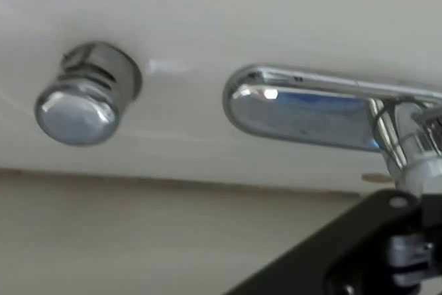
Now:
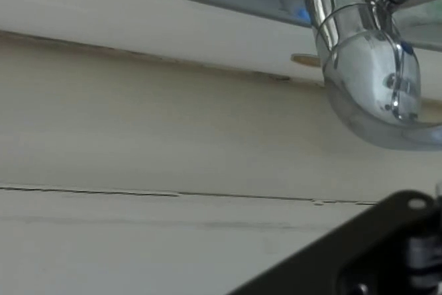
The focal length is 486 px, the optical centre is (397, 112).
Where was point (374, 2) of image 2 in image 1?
[430, 129]
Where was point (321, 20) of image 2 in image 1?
[389, 147]
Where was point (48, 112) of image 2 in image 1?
[179, 240]
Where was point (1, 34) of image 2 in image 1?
[143, 182]
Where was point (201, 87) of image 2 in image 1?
[290, 210]
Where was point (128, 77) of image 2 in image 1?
[235, 207]
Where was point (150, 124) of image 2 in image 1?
[254, 244]
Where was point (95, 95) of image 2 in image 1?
[211, 223]
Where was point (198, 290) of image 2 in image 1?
out of view
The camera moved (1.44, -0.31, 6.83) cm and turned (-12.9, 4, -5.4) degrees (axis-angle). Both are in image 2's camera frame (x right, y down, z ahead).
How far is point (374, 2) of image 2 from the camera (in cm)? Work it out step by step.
In image 1: (430, 129)
Lens distortion: small
Without the rotation = (430, 129) rotated by (12.9, -4, 5.4) degrees = (400, 20)
Shift in x = 400 - 374 = 26 px
Pixels from centre = 400 - 397 = 3 px
Depth = (focal length · move right - pixels from centre · move ahead) / shift = (486 · 1.44 - 3 · 6.83) / 26 = (699.84 - 20.49) / 26 = 679.35 / 26 = 26.1 cm
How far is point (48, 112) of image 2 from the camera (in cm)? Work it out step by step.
In image 1: (179, 240)
Lens distortion: small
Without the rotation = (179, 240) rotated by (12.9, -4, 5.4) degrees = (138, 108)
Shift in x = 138 - 48 = 90 px
Pixels from centre = 138 - 397 = -259 px
Depth = (focal length · move right - pixels from centre · move ahead) / shift = (486 · 1.44 - (-259) · 6.83) / 90 = (699.84 - (-1768.97)) / 90 = 2468.81 / 90 = 27.4 cm
